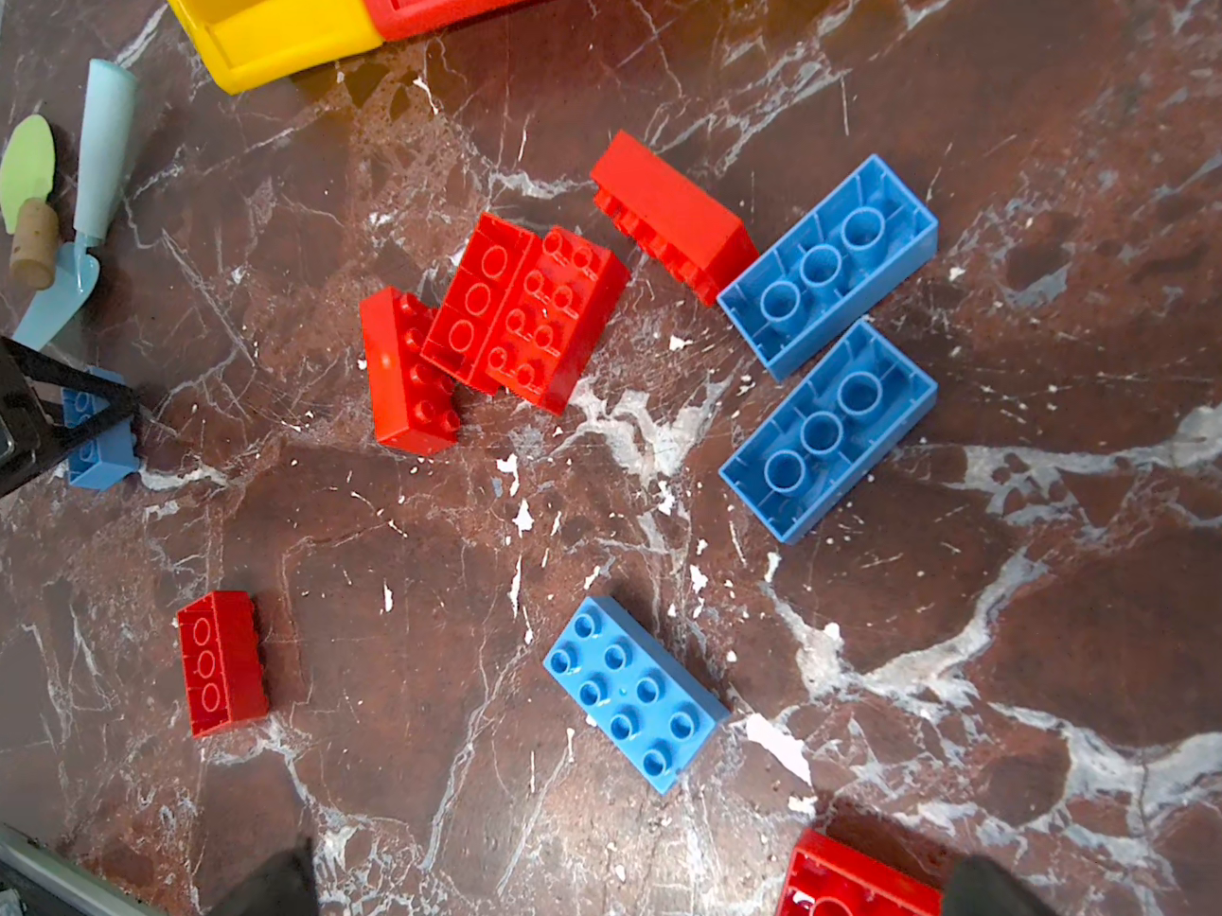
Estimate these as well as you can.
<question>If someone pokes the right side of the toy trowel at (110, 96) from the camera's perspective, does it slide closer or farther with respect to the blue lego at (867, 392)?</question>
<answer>farther</answer>
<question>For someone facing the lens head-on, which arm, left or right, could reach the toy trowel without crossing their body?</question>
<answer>right</answer>
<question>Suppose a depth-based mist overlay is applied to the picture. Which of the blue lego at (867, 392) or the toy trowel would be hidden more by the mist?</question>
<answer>the toy trowel</answer>
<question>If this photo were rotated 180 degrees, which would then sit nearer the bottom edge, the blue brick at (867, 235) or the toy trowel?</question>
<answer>the toy trowel</answer>
